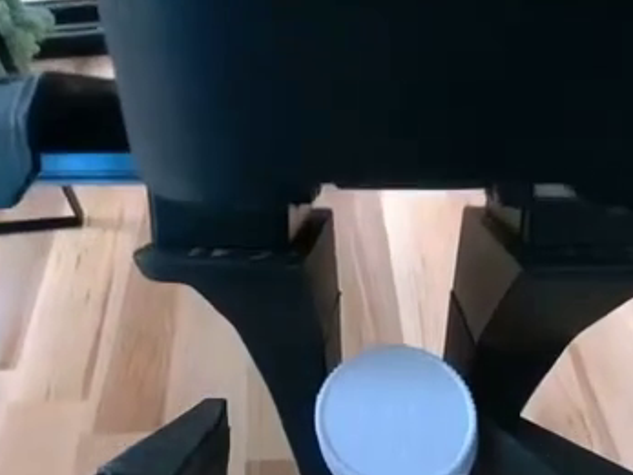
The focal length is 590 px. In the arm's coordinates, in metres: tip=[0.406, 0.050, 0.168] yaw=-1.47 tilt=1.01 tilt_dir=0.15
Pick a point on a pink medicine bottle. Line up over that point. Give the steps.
Pink medicine bottle: at (396, 457)
Going straight down, the gripper lands at: (359, 429)
Offset right in the image ≈ 0.005 m
Offset up in the image ≈ -0.012 m
Image right, in the arm's axes = (cos(yaw), sin(yaw)) = (cos(-1.47), sin(-1.47)) = (0.101, -0.995)
Image up, in the arm's axes = (-sin(yaw), cos(yaw)) = (0.995, 0.101)
Move = offset right × image right + offset up × image up = 0.005 × (0.101, -0.995) + (-0.012) × (0.995, 0.101) = (-0.011, -0.006) m
Goal = tip + move = (0.406, 0.050) + (-0.011, -0.006) = (0.395, 0.044) m
Length of the move = √((-0.011)² + (-0.006)²) = 0.013 m
Lined up before the move (within 0.02 m)? 0.013 < 0.02, so yes
